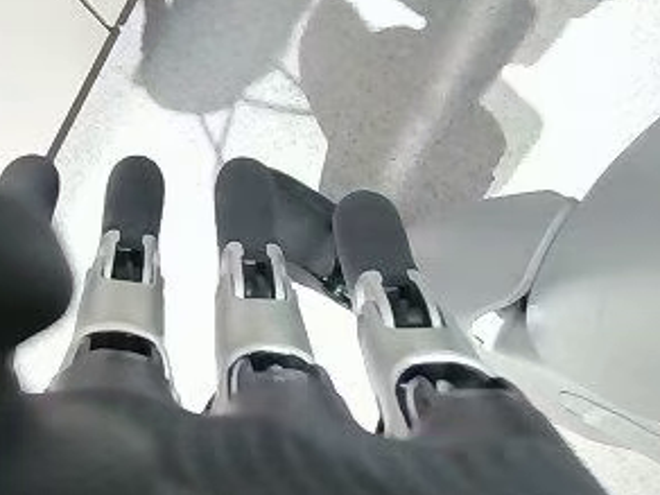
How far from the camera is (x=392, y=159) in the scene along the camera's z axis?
49.3 cm

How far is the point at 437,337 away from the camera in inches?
4.10

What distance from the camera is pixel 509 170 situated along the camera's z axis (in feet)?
1.679

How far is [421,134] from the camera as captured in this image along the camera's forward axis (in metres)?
0.496

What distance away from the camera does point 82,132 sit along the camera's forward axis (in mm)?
438

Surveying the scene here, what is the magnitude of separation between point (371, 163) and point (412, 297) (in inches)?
15.06

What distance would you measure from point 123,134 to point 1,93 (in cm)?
14.8

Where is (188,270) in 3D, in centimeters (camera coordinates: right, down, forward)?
(-9.6, 1.8, 46.8)

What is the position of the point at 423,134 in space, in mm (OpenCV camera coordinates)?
(62, -78, 497)

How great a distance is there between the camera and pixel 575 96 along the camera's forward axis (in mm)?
518

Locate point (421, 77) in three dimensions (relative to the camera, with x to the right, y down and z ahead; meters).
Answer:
(0.061, -0.117, 0.493)

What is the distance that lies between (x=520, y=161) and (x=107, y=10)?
0.300 meters

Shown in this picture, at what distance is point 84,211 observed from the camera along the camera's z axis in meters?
0.448

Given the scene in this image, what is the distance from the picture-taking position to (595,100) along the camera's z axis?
522 mm

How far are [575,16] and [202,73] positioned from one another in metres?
0.256

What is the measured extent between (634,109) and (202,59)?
11.58 inches

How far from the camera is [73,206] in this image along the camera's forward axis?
0.444 meters

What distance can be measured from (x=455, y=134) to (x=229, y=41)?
168 mm
